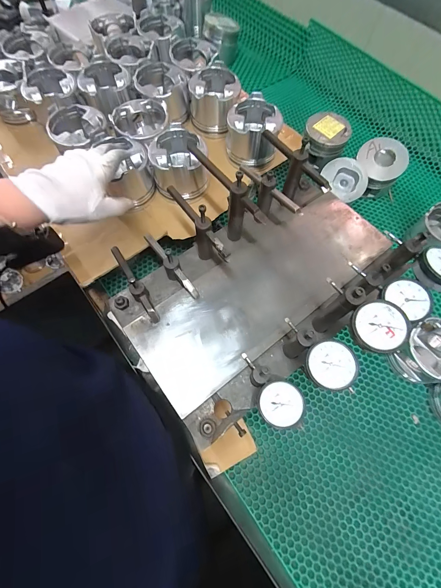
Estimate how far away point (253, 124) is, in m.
0.483
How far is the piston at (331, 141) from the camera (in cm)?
62.3
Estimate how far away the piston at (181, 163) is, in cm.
48.4
